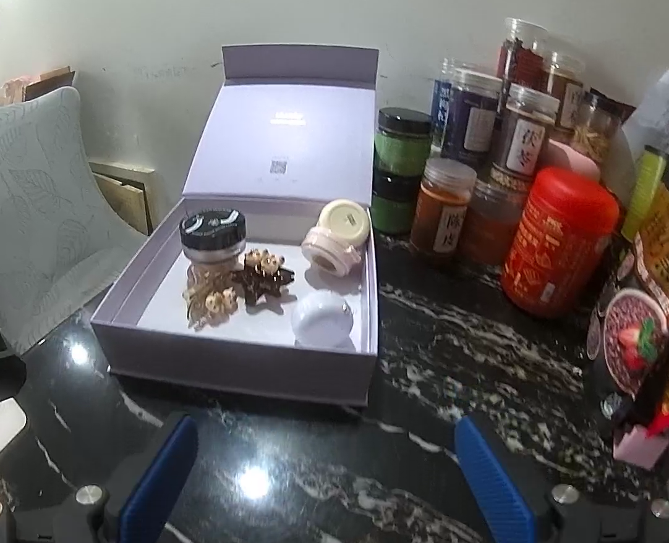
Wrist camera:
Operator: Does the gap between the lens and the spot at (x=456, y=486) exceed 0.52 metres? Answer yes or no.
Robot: no
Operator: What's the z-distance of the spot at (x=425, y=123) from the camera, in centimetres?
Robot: 43 centimetres or so.
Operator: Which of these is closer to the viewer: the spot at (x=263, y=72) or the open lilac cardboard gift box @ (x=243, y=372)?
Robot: Going with the open lilac cardboard gift box @ (x=243, y=372).
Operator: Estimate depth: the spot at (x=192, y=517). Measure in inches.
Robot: It's about 8 inches away.
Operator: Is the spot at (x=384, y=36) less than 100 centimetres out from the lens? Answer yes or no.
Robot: yes
